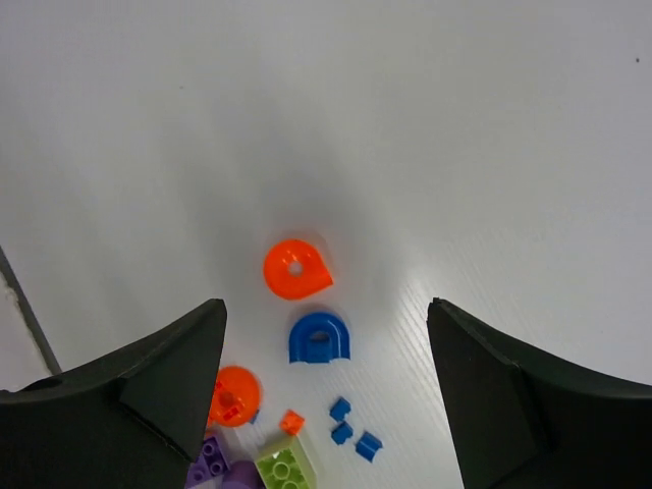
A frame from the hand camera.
Query: Could you estimate how far the lime green brick is from the camera?
Result: 12.2 inches
Query: how much to nudge the hand left or right for the lime green brick
Result: Left 1.4 inches
